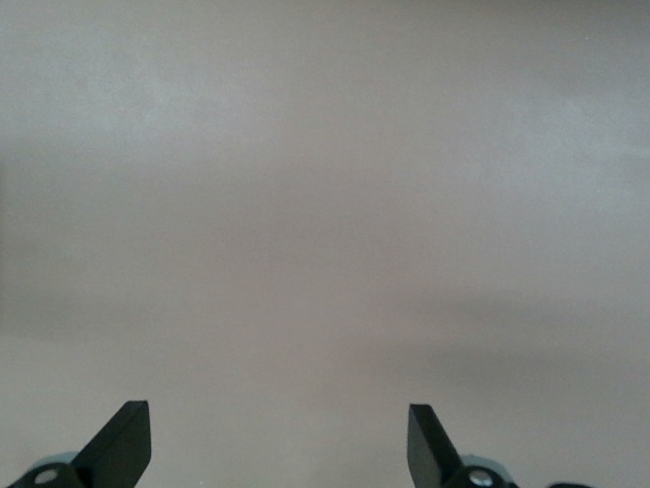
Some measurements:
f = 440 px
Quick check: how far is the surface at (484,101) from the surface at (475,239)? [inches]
7in
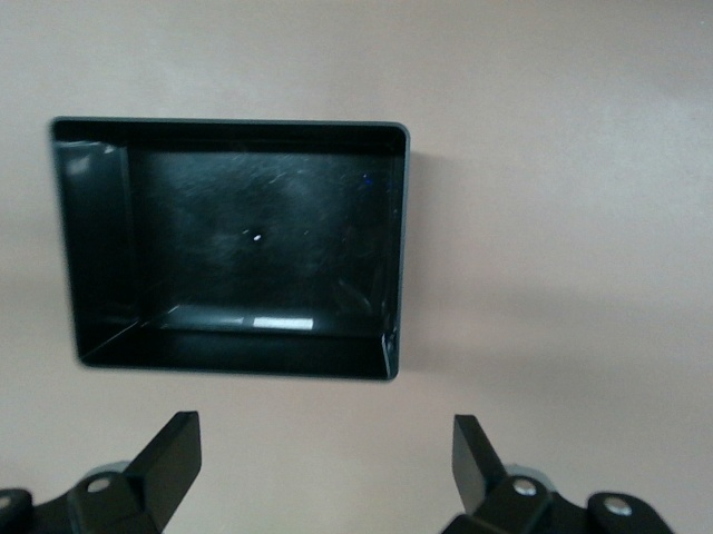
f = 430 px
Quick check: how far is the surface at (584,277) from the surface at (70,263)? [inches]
21in
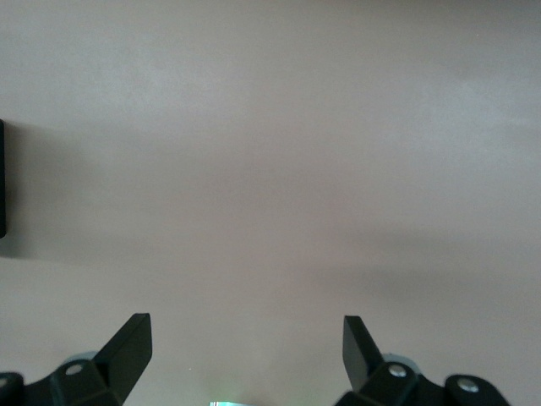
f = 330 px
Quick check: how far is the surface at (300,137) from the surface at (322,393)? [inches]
20in
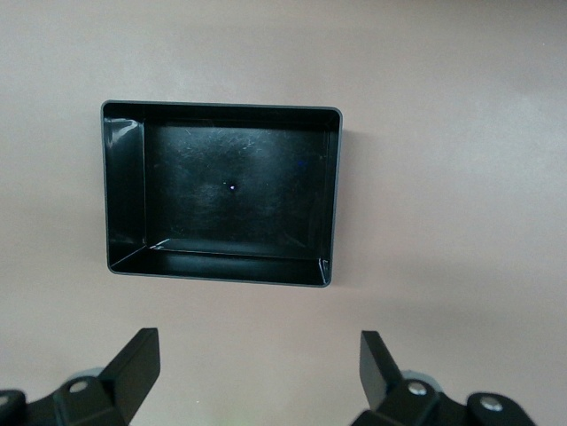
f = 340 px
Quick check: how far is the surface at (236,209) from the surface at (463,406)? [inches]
19in
